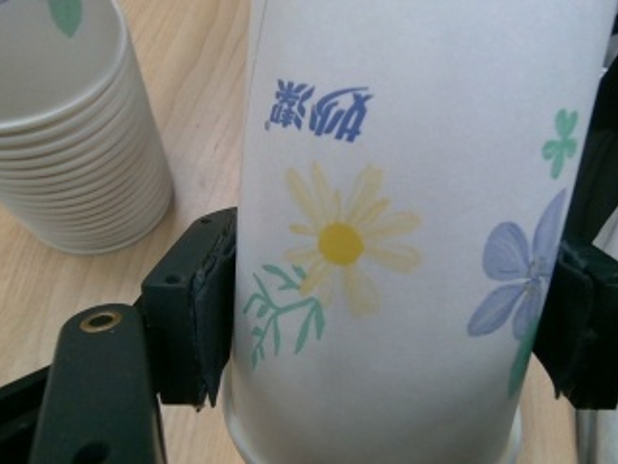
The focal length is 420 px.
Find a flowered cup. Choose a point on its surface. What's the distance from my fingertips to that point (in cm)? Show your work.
Where the fingertips would meet: pixel (364, 260), depth ≈ 11.4 cm
Flowered cup: pixel (420, 99), depth ≈ 5.5 cm
Forward = object depth − fingertip depth = 5.5 − 11.4 = -5.9 cm
Right of the fingertips ≈ 0.2 cm
Down from the fingertips ≈ -2.5 cm
Total distance = √(forward² + right² + down²) = √((-5.9)² + 0.2² + (-2.5)²) = 6.4 cm
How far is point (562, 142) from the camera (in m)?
0.061
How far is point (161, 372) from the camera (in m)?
0.074
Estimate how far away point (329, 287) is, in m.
0.063
